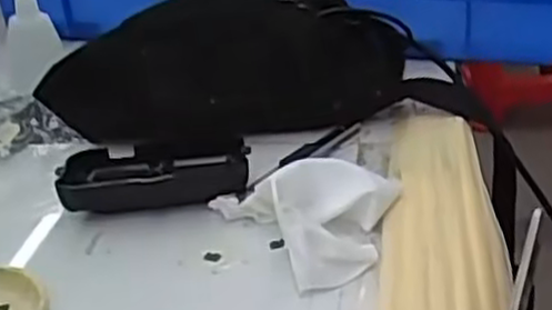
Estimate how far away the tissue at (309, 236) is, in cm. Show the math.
Edges: (208, 203), (393, 202)
Real size: about 10.5 cm
Apparent size = sqrt((393 - 208)^2 + (203 - 202)^2) = 185 px
Focal length: about 820 px
Distance from the camera = focal length * real size / apparent size = 820 * 10.5 / 185 = 46.5 cm
